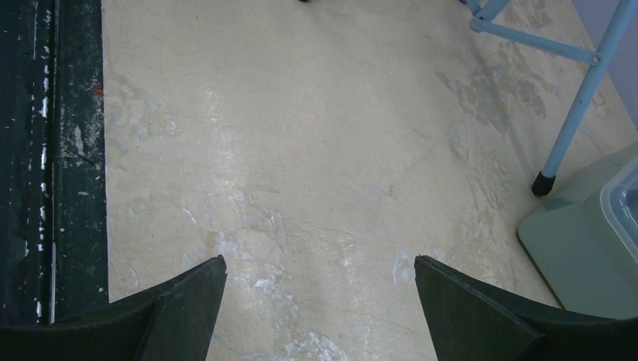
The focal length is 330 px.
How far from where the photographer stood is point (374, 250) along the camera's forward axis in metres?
0.312

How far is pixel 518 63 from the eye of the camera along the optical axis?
464 mm

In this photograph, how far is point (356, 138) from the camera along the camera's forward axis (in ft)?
1.137

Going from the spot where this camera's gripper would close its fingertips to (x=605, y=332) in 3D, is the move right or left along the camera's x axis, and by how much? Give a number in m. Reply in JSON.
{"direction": "right", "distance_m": 0.044}

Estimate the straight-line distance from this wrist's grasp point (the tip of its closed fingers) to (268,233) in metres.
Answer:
0.151

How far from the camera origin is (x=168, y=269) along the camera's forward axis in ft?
0.848

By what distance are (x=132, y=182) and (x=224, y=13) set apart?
0.674 ft

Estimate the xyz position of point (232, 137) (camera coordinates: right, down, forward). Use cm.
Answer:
(-8.8, -4.5, 30.8)

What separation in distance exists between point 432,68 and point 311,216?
0.255 meters

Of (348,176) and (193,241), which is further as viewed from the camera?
(348,176)

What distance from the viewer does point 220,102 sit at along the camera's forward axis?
12.45 inches

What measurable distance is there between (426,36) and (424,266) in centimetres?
38.5

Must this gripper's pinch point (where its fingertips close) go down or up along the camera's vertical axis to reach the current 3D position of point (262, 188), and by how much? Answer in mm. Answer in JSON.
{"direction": "up", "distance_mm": 32}

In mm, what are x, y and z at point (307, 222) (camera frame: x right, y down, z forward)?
(-16, 35, 303)

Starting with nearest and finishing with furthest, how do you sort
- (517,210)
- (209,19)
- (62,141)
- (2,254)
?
(2,254) < (62,141) < (209,19) < (517,210)

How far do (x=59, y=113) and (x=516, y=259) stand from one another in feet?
1.553

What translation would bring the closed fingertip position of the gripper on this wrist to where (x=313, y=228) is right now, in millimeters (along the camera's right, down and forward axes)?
(-8, 4, 156)

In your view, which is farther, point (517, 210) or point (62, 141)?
point (517, 210)

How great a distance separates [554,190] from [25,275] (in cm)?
53.0

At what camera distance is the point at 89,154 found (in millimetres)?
284

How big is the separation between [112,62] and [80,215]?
0.468ft

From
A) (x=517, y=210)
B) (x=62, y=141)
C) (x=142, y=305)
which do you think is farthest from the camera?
(x=517, y=210)

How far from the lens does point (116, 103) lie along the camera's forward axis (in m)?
0.288

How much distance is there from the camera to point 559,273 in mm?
327

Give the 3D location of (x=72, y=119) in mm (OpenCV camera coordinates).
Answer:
(-227, -59, 290)

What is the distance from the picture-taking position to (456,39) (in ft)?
1.450

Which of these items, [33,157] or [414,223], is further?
[414,223]
